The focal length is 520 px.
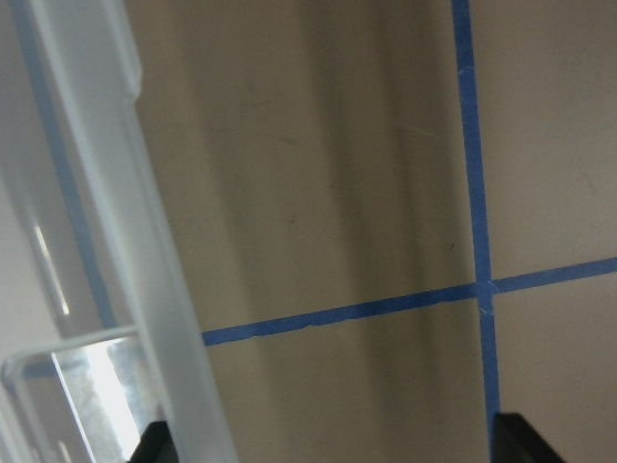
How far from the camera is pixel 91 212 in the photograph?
29.9cm

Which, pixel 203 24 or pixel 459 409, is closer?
pixel 203 24

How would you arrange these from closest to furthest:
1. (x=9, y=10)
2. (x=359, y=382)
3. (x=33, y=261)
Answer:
(x=9, y=10), (x=33, y=261), (x=359, y=382)

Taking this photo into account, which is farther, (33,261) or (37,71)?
(33,261)

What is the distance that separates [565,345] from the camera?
1.138ft

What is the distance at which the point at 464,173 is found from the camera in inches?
12.32

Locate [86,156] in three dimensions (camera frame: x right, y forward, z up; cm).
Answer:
(-12.6, 29.2, 4.3)

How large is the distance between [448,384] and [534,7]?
237 mm

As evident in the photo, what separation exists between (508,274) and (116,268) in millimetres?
244

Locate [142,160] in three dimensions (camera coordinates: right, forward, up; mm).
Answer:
(-96, 295, 41)

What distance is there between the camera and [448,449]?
0.36 metres

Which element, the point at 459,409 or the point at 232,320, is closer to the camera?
the point at 232,320

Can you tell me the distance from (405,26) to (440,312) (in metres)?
0.17

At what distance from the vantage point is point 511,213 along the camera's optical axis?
0.32 m

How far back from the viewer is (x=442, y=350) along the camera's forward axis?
13.40 inches

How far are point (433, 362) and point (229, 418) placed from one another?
14.0 cm

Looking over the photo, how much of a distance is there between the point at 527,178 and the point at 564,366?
13.4 centimetres

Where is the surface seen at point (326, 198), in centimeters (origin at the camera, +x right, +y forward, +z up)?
(1.1, 31.0, 2.0)

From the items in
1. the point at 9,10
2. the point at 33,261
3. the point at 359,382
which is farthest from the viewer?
the point at 359,382

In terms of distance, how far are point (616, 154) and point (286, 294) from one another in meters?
0.22

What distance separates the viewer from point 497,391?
35.1 cm

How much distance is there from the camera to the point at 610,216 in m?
0.33

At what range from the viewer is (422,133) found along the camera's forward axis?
0.30 m
